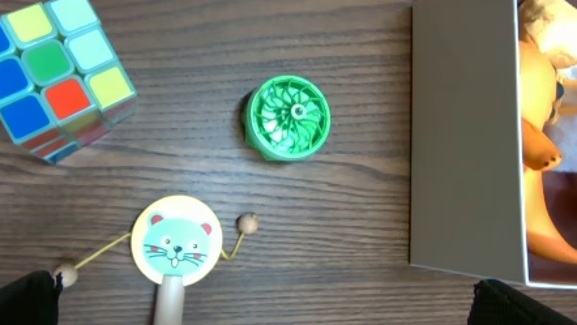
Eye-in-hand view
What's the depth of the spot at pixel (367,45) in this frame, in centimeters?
roughly 30.5cm
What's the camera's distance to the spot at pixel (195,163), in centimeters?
roughly 25.4cm
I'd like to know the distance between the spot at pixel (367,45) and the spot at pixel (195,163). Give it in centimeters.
roughly 15.1cm
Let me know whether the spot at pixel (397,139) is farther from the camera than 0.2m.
yes
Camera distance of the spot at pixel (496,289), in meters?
roughly 0.089m
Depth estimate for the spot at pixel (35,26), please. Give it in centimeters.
roughly 18.0cm
